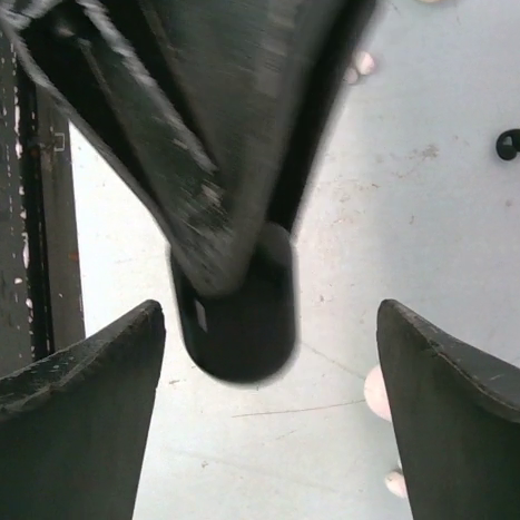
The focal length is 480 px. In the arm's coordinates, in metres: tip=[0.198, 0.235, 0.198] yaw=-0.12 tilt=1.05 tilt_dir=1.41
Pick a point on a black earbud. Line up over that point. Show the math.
Black earbud: pixel (514, 141)
Spot straight below the gripper: (268, 311)
Gap right in the image ≈ 0.200 m
Gap up in the image ≈ 0.136 m
Image right, in the arm's axes = (cos(yaw), sin(yaw)) = (cos(-0.12), sin(-0.12)) = (0.993, -0.120)
Image up, in the arm's axes = (-sin(yaw), cos(yaw)) = (0.120, 0.993)
Move = gap right * image right + gap up * image up = 0.200 * (0.993, -0.120) + 0.136 * (0.120, 0.993) = (0.215, 0.111) m
Target = tip + move = (0.198, 0.235) + (0.215, 0.111) = (0.413, 0.346) m
Length of the move = sqrt(0.215^2 + 0.111^2) = 0.242 m
Already lined up (within 0.02 m)? 0.242 >= 0.02, so no
